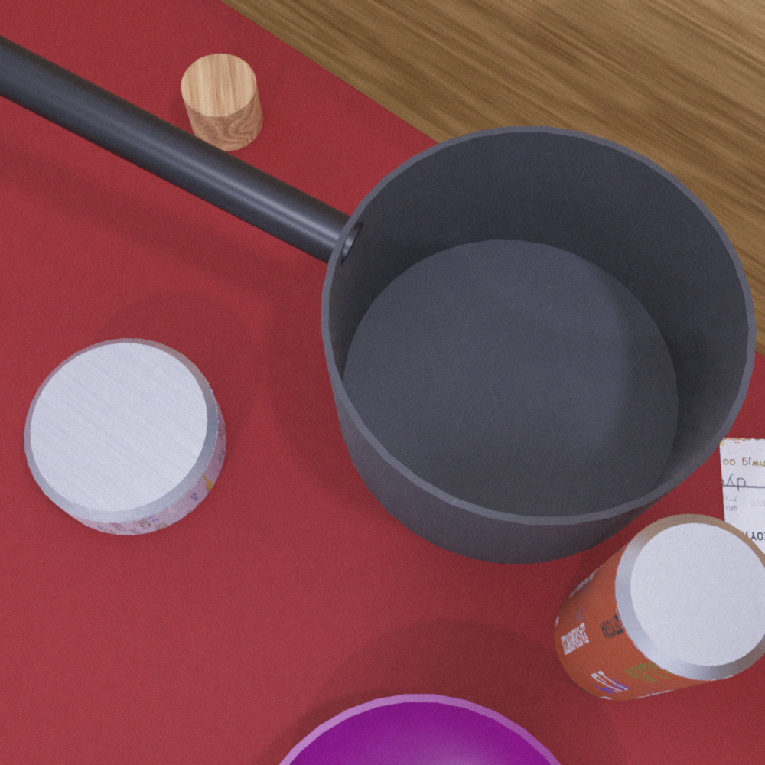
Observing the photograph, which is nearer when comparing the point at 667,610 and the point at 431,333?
the point at 667,610

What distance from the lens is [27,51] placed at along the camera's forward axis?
0.417 m

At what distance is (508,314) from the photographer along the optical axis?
1.651 feet

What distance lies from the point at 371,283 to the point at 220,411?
0.303ft

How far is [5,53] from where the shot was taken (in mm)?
412

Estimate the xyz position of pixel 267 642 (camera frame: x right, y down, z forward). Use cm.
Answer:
(-5.1, 11.4, 45.4)

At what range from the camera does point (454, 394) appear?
0.489 meters

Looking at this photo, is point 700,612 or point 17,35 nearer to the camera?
point 700,612

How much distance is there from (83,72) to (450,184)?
0.228 meters

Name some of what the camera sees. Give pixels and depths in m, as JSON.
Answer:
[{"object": "can", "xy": [666, 611], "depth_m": 0.327}]

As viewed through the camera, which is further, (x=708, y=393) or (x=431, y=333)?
(x=431, y=333)

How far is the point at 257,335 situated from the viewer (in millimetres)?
504

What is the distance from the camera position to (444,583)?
46.3cm

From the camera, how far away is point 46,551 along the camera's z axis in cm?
46.7

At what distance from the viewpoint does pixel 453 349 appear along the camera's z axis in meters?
0.497

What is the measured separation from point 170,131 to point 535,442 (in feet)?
0.698

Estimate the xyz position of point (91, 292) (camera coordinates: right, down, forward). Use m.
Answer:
(-0.144, -0.044, 0.511)
